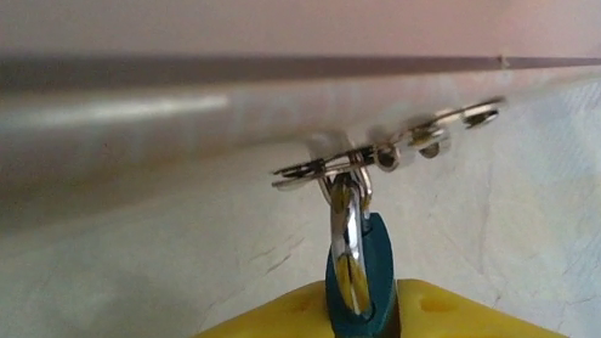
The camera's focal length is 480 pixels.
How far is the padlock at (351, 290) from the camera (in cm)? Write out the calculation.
Actual span ≈ 1.1 cm
Opposite edges: (325, 294), (395, 286)
Apparent span = √((395 − 325)² + (294 − 286)²) = 70 px
Depth = focal length × actual span / apparent span = 480 × 1.1 / 70 = 7.5 cm
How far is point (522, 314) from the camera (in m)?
0.225
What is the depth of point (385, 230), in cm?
8.5
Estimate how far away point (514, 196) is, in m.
0.262
